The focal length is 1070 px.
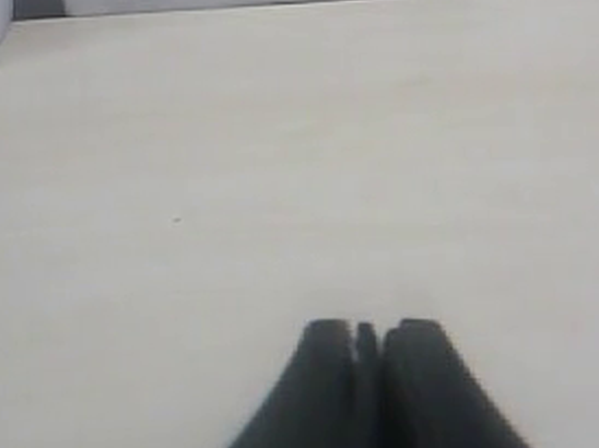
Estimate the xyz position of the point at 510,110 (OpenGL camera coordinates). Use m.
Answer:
(0.110, 0.059, -0.554)

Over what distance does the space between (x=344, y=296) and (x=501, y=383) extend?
8.1cm

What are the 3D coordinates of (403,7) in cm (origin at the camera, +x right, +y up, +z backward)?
(6.5, 13.6, -66.6)

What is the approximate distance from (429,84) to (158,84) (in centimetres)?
15.3

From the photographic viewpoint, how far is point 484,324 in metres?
0.42

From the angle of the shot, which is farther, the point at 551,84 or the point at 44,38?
the point at 44,38

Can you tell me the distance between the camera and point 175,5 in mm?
682

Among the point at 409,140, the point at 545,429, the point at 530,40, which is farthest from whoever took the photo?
the point at 530,40

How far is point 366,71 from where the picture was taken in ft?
1.97

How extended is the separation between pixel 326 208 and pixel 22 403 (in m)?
0.16

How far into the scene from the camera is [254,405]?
1.319 feet

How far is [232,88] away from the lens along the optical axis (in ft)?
1.97

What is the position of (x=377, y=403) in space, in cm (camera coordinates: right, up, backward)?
(0.7, -1.7, -10.1)

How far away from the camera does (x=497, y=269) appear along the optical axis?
0.45 metres

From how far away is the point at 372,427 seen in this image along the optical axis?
3.98 inches

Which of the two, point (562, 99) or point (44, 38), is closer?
point (562, 99)

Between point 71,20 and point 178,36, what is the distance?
0.08 m

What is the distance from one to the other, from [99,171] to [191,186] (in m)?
0.05

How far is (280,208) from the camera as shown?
0.50 meters

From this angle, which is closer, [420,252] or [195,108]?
[420,252]

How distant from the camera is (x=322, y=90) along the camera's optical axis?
0.59 m

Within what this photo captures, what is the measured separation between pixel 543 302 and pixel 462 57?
0.710 feet

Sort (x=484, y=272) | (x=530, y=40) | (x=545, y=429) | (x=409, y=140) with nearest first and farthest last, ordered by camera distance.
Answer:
1. (x=545, y=429)
2. (x=484, y=272)
3. (x=409, y=140)
4. (x=530, y=40)
